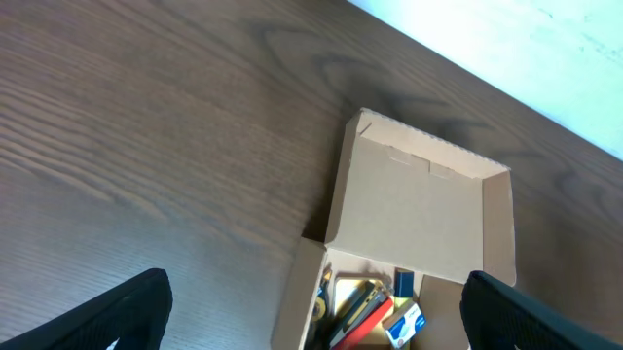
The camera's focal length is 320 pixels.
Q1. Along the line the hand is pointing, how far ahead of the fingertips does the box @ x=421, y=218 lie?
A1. 21.9 cm

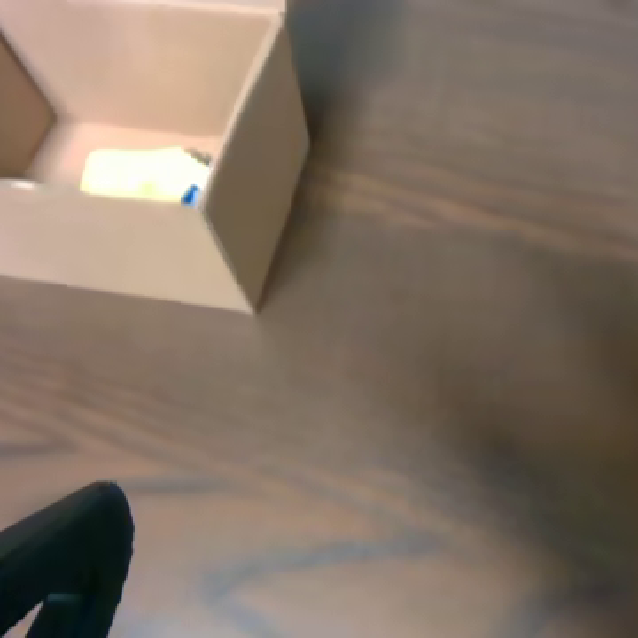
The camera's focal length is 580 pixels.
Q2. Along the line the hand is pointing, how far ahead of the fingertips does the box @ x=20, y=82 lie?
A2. 32.3 cm

